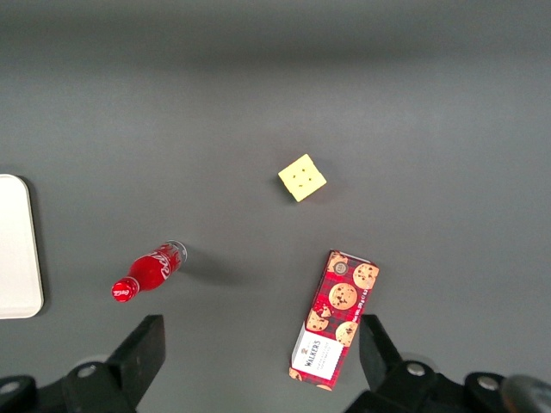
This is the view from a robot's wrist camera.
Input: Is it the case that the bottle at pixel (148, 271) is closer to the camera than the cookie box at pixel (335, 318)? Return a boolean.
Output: true
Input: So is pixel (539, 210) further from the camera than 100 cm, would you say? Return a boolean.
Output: false
